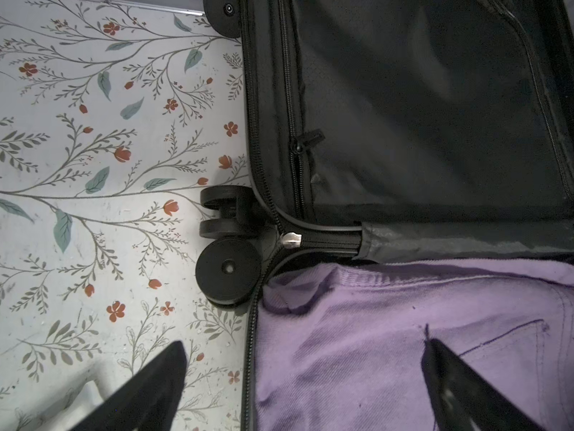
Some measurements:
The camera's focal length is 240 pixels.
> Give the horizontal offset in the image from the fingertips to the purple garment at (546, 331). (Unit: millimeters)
217 mm to the right
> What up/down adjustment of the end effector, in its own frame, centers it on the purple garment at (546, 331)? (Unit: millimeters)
94 mm down
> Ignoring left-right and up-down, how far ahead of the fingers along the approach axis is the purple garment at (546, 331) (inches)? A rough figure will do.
About 3 in
